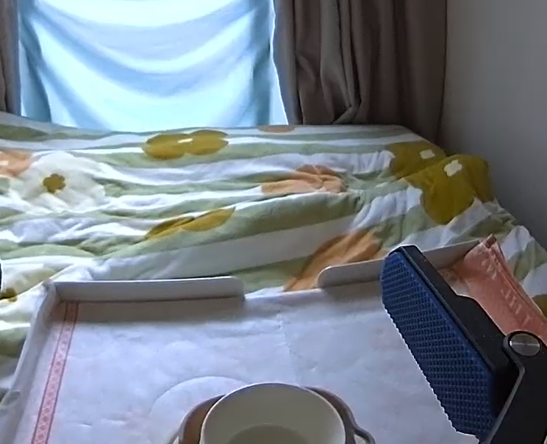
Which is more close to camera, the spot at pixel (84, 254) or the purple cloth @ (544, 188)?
I can't see the purple cloth here.
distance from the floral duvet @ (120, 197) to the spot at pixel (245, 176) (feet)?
1.1ft.
